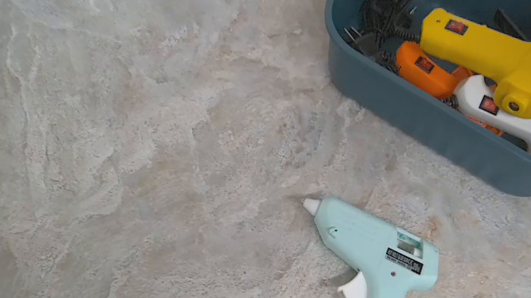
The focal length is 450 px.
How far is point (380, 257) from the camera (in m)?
0.332
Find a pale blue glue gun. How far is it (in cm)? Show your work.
Position in the image: (395, 261)
Opposite edges: (344, 294), (437, 270)
Size in pixels = sqrt((437 - 344)^2 + (294 - 270)^2) = 96 px
Actual size ≈ 6.9 cm
Depth = focal length * actual size / size in pixels = 450 * 6.9 / 96 = 32.3 cm
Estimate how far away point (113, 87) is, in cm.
41.0
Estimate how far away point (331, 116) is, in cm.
40.2
